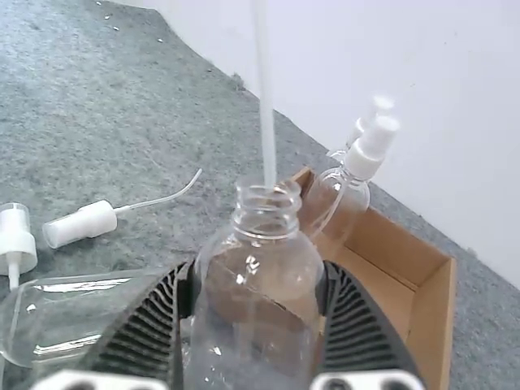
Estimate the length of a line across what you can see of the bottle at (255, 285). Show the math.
Real size: about 3.8 cm
Endpoints: (194, 281), (318, 291)
Size in the image = sqrt((318 - 194)^2 + (291 - 281)^2) = 124 px
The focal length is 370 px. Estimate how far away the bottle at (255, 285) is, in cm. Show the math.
Distance = focal length * real size / size in the image = 370 * 3.8 / 124 = 11.3 cm
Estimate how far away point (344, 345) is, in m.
0.087
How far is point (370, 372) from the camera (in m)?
0.078
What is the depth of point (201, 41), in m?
0.605
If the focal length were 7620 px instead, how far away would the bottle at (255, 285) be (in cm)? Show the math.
Distance = focal length * real size / size in the image = 7620 * 3.8 / 124 = 233.5 cm
